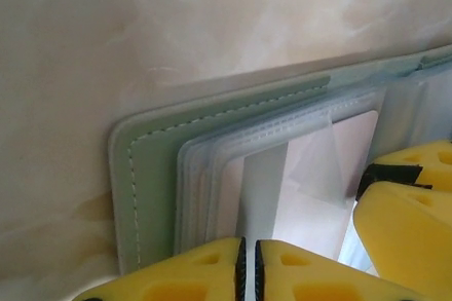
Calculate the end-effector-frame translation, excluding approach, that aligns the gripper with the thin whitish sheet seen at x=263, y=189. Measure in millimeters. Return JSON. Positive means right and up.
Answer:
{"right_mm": 3, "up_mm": 13}
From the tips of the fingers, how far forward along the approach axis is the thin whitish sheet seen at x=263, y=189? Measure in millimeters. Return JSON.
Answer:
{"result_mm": 9}
